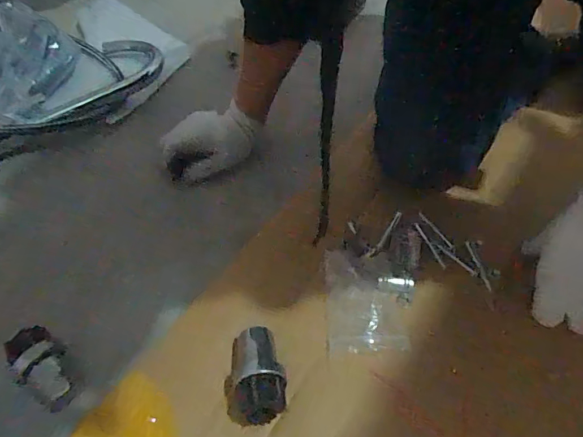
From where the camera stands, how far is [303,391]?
349 millimetres

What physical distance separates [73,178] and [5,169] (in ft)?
0.253

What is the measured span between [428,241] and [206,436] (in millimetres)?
277

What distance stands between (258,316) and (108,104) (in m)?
0.383

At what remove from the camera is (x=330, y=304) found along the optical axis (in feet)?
1.287

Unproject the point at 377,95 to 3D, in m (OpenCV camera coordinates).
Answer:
(0.099, -0.142, 0.494)

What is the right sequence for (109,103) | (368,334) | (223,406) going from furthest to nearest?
1. (109,103)
2. (368,334)
3. (223,406)

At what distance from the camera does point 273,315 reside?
1.274ft

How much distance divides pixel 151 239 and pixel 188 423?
0.305 meters

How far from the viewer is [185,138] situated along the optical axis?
20.07 inches

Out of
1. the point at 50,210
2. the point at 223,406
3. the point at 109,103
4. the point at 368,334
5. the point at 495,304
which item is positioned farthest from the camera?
the point at 109,103

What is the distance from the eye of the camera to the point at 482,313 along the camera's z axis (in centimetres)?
40.7

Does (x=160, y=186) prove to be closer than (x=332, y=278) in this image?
No

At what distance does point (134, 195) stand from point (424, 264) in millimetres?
384

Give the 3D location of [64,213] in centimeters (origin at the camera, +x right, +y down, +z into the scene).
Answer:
(-28.4, -0.6, 52.3)

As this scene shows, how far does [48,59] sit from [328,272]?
0.505 meters

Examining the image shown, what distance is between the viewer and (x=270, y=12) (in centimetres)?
43.9

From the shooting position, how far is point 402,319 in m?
0.390

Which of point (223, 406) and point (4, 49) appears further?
point (4, 49)

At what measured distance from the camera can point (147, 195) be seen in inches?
22.89

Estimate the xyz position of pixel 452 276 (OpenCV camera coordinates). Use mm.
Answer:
(157, 56, 425)

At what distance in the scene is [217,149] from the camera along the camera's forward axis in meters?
0.507

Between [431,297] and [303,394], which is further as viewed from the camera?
[431,297]
